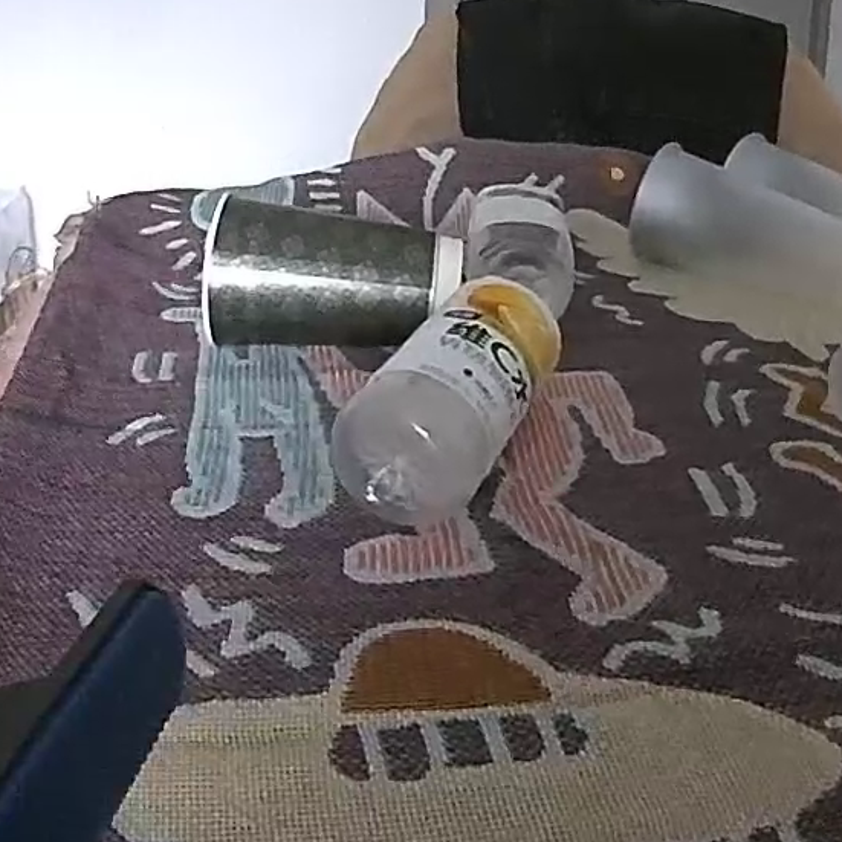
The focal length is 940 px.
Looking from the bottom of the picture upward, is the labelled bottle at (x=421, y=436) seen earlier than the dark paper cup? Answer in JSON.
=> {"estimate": "yes"}
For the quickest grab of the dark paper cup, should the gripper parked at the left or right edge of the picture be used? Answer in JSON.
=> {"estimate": "left"}
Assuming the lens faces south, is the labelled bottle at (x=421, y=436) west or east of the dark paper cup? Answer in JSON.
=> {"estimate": "west"}
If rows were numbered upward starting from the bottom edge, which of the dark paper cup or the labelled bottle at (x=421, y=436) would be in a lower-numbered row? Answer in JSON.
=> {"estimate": "the labelled bottle"}
